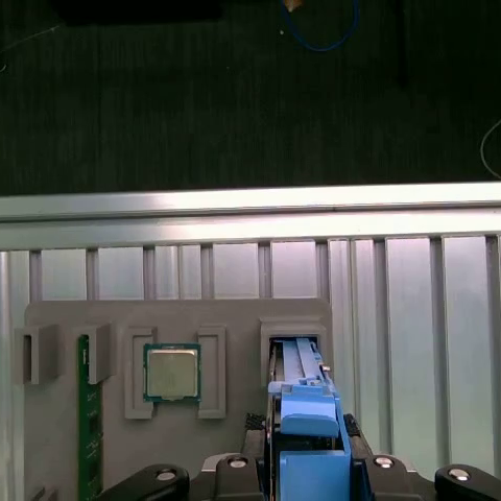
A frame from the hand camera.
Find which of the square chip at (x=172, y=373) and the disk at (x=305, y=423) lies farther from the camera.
the square chip
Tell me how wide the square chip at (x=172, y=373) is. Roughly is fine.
4 cm
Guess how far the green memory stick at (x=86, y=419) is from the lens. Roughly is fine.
25 cm
